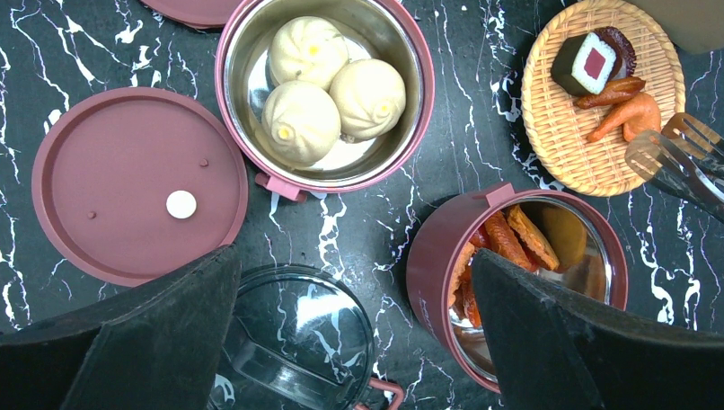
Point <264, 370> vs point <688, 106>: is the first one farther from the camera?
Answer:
no
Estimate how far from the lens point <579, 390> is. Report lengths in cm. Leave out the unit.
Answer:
8
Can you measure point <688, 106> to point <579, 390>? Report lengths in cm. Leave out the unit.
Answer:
46
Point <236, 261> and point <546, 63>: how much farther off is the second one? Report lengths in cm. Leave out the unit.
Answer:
20
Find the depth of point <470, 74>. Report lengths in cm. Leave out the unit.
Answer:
35
